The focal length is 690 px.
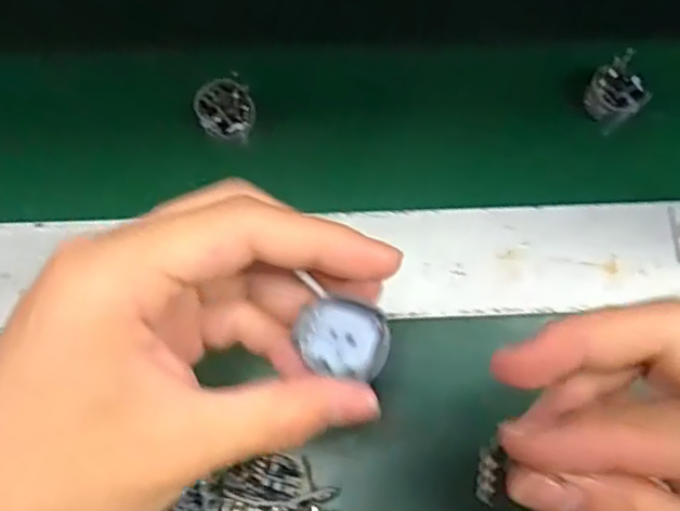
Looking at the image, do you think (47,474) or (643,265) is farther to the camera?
(643,265)

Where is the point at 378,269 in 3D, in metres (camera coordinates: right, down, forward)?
(0.011, 0.004, 0.189)

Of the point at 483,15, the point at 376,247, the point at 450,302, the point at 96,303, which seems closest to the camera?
the point at 96,303

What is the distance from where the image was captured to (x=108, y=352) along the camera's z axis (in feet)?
0.545

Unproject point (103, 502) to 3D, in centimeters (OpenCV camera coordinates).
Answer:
(-6.0, 6.3, 17.5)

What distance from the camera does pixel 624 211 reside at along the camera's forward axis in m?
0.314

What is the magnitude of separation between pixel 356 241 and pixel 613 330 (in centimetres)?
7.2

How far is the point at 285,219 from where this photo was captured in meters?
0.182

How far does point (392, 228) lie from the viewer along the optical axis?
1.020 feet

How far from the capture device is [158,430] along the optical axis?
17.3 centimetres

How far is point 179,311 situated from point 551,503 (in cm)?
11.8

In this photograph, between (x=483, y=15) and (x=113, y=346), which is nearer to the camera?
(x=113, y=346)

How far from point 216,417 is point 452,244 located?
6.30 inches

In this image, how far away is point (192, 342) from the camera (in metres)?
0.217

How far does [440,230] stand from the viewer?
31.0 centimetres

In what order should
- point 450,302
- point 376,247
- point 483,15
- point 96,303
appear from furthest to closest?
1. point 483,15
2. point 450,302
3. point 376,247
4. point 96,303

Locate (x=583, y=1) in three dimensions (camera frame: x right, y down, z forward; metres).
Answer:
(0.230, -0.240, 0.652)

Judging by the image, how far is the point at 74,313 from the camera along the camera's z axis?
6.48 inches

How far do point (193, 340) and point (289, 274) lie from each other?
0.037 m

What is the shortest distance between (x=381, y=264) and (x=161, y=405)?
0.068 meters

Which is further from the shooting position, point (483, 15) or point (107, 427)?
point (483, 15)

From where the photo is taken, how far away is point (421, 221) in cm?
31.1

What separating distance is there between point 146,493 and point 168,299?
0.050 metres
